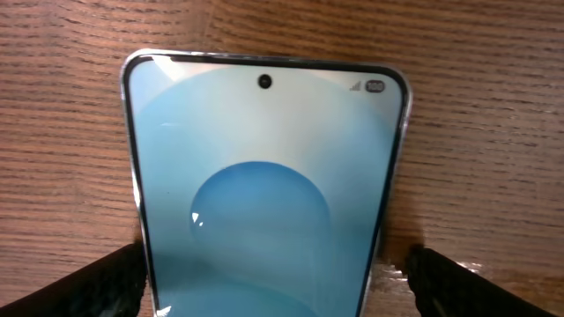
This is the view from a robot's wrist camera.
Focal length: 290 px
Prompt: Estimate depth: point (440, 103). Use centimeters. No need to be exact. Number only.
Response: 8

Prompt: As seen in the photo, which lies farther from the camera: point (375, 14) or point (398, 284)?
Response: point (398, 284)

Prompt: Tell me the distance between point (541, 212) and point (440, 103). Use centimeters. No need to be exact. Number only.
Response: 5

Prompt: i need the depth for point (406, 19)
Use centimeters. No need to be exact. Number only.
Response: 7

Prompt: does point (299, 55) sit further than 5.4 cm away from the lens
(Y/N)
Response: Y

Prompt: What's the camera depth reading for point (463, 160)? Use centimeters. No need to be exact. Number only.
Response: 9

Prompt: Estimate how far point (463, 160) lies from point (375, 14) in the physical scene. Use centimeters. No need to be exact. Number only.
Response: 5

